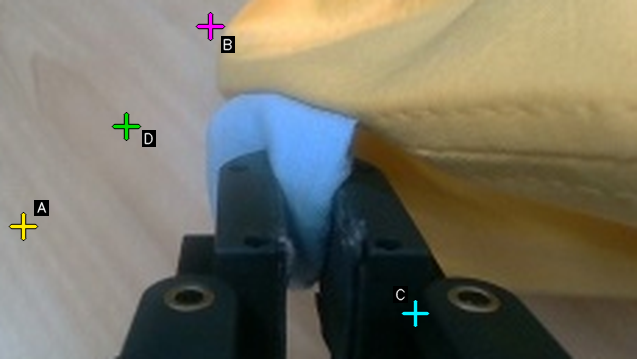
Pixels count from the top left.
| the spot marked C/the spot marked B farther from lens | the spot marked B |
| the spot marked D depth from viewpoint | 21.8 centimeters |
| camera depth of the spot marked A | 18.9 centimeters |
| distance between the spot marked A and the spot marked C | 15.6 centimeters |
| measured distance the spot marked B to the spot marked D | 6.3 centimeters |
